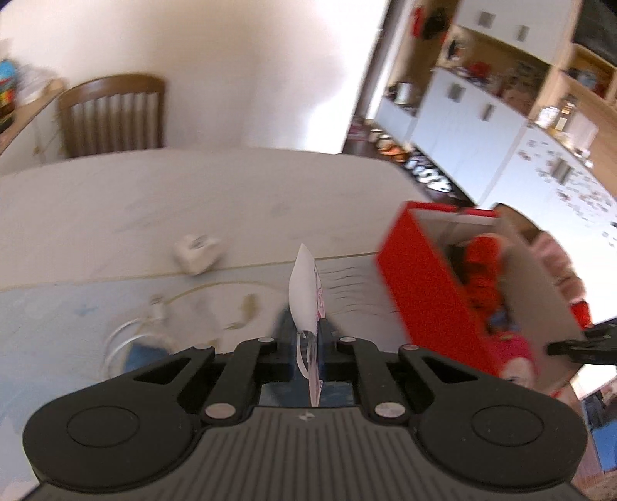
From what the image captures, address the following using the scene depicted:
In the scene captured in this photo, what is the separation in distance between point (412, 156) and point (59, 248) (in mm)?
2666

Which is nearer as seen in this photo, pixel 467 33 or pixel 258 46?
pixel 258 46

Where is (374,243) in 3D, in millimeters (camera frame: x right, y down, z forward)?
(104, -21, 433)

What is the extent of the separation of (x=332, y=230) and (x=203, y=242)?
194 millimetres

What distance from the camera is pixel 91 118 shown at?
783 mm

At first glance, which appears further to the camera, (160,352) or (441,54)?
(441,54)

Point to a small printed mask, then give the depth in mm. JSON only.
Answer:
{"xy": [305, 289], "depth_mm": 146}

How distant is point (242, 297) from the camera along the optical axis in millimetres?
319

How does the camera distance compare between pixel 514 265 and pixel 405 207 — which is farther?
pixel 514 265

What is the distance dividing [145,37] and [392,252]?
1.118m

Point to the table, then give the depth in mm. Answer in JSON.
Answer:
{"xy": [193, 200], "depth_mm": 406}

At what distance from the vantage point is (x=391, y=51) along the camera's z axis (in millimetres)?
2291

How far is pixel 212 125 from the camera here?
1.099 meters

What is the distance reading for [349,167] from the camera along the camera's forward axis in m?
0.579

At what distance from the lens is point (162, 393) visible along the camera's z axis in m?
0.061

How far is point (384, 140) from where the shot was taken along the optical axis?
99.29 inches

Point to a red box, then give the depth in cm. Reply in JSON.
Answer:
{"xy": [432, 285], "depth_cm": 27.9}

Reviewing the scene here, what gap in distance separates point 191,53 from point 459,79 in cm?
202.9

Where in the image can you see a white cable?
(127, 335)

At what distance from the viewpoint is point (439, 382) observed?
0.067m

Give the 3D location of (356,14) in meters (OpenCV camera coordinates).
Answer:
(0.210, -1.020, 0.881)
